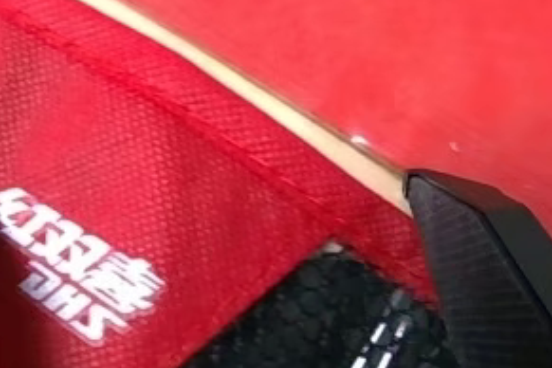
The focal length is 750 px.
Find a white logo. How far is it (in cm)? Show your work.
Location: (88, 285)
Edges: (41, 306), (85, 230)
Size in pixels = sqrt((85 - 41)**2 + (306 - 230)**2) = 88 px
True size ~ 1.5 cm
Distance from the camera = focal length * true size / size in pixels = 750 * 1.5 / 88 = 12.8 cm
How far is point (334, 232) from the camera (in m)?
0.130
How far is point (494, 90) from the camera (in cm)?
14.1
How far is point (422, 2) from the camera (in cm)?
14.8
